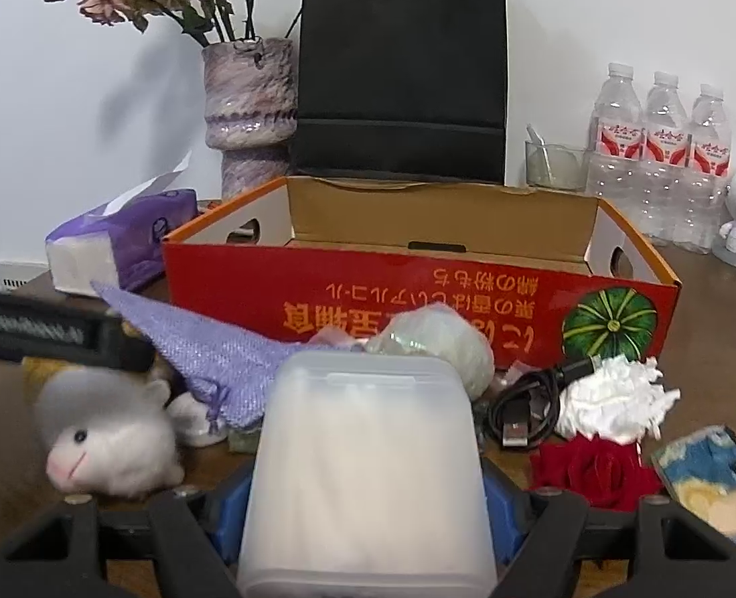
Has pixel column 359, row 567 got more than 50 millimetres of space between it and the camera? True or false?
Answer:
True.
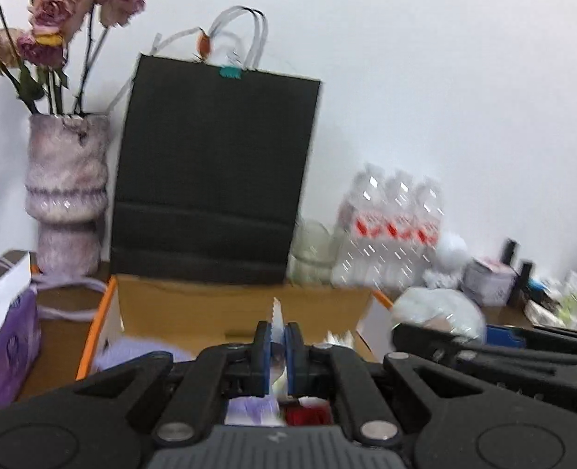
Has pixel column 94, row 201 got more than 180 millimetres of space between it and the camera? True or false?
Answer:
True.
